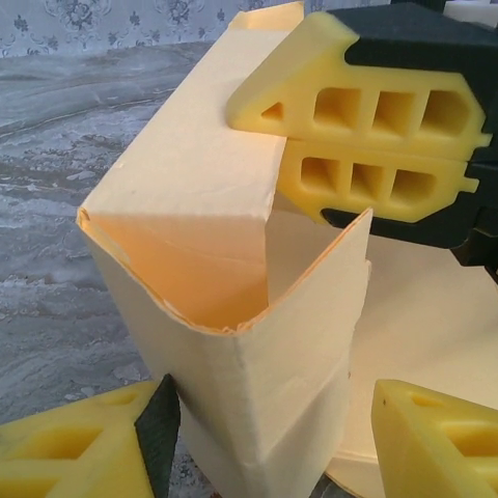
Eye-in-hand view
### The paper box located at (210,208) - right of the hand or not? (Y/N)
N.

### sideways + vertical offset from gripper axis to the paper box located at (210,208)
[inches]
left 0.5 / up 1.8

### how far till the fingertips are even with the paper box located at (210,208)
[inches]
0.2

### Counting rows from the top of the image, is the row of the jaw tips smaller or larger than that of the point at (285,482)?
Smaller.

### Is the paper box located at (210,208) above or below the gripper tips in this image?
Above.

